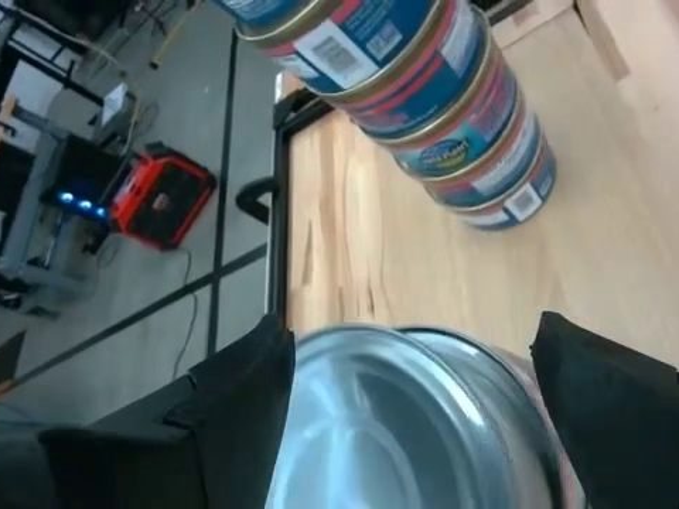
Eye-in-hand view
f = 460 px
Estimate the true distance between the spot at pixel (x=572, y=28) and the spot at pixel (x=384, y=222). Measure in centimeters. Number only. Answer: 31.5
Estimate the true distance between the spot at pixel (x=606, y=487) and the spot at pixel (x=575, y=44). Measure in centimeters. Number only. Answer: 34.9
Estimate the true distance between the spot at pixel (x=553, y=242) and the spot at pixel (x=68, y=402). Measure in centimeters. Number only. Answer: 319.2
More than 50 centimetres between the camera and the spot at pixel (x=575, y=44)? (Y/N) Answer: N
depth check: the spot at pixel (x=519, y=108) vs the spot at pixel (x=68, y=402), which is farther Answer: spot at pixel (x=68, y=402)
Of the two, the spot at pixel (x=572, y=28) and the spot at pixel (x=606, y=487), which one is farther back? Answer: spot at pixel (x=572, y=28)
